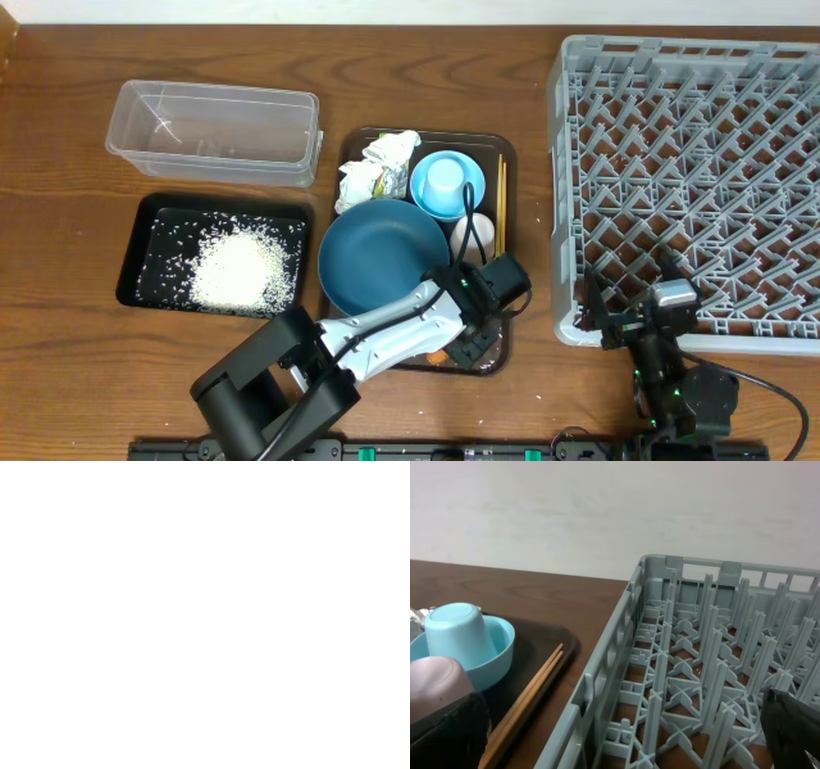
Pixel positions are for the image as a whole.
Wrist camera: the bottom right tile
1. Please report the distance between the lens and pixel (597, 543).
I'd say 0.588 meters.
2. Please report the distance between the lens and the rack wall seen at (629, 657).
I'd say 0.355 meters.
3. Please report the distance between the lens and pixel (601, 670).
I'd say 0.238 meters.
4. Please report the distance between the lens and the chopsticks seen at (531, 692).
I'd say 0.307 meters.
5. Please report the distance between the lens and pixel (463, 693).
I'd say 0.234 meters.
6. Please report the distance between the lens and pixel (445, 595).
I'd say 0.542 meters.
